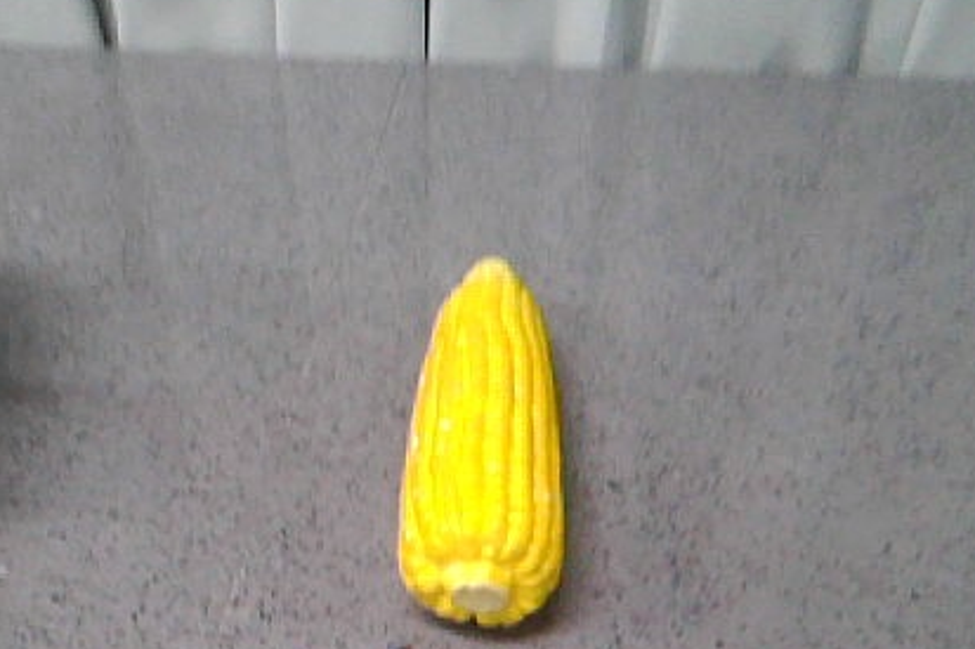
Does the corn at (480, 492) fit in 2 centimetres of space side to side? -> No
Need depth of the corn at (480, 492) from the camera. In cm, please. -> Approx. 35.1 centimetres
